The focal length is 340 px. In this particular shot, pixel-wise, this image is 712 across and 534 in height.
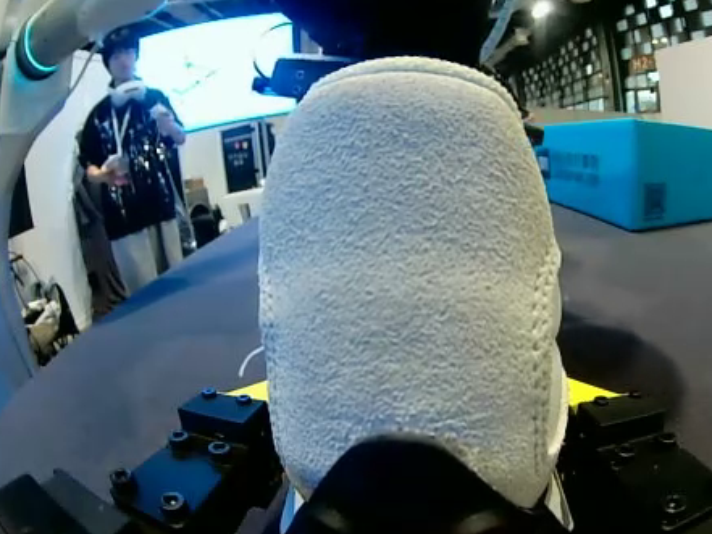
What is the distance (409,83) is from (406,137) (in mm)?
12

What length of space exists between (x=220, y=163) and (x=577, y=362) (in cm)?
500.9

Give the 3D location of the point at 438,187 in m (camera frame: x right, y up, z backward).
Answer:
(0.014, 0.014, -0.058)

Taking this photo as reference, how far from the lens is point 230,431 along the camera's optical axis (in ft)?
0.25

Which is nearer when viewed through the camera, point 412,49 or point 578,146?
point 412,49

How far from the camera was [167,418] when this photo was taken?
158 mm

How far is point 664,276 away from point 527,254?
0.853 feet

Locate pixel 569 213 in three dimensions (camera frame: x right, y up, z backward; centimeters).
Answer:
(31.5, 7.9, -43.0)

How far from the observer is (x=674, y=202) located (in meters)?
0.29

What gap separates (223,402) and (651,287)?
28.2 cm

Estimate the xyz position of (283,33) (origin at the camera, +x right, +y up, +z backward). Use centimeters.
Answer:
(-49.4, 132.9, -161.0)

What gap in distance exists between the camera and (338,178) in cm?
6.2

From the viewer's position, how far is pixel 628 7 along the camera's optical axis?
3033 mm

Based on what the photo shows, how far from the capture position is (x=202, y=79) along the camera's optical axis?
157.1 centimetres

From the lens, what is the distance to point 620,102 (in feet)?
13.48

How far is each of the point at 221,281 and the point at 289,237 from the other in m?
0.35

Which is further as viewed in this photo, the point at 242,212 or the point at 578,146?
the point at 242,212

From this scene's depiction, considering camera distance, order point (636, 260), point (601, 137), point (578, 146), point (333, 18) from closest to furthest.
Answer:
1. point (333, 18)
2. point (636, 260)
3. point (601, 137)
4. point (578, 146)

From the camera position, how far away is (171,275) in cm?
44.0

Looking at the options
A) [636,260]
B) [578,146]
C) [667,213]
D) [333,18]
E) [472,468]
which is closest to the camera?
[472,468]

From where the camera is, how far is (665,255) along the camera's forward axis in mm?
230

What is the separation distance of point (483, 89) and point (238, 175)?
190.56 inches

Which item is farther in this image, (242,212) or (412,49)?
(242,212)
